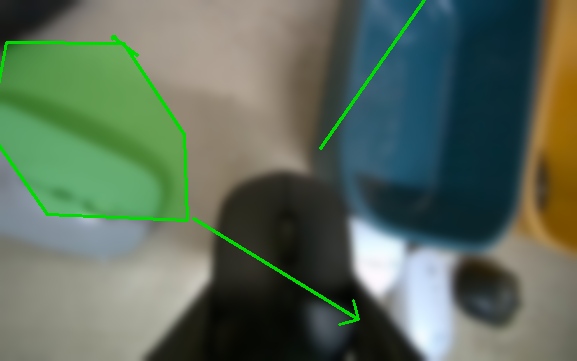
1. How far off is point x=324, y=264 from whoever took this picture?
Approximately 75 millimeters
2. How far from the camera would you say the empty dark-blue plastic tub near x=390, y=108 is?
Approximately 195 millimeters
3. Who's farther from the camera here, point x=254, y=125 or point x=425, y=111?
Point x=425, y=111
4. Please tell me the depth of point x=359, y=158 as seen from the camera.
Approximately 185 millimeters
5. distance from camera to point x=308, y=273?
Approximately 73 millimeters
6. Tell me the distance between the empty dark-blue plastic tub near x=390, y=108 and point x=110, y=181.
Approximately 225 millimeters
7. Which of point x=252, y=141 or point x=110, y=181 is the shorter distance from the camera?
Point x=110, y=181
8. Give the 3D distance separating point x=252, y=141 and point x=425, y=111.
Approximately 179 millimeters
